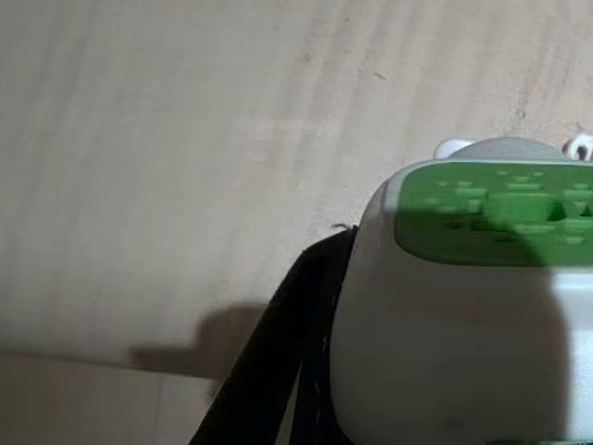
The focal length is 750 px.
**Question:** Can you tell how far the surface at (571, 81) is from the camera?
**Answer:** Depth: 0.254 metres.

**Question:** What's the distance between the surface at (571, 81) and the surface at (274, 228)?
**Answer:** The distance is about 0.115 metres.

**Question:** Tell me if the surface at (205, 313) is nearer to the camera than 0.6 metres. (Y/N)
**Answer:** Y

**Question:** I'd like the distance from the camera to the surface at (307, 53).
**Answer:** Estimated at 0.259 metres.

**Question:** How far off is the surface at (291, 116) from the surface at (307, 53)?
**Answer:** Looks like 0.023 metres.

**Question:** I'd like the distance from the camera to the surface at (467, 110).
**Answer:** Somewhere near 0.251 metres.

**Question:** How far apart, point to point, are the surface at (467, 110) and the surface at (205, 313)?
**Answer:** I get 0.109 metres.

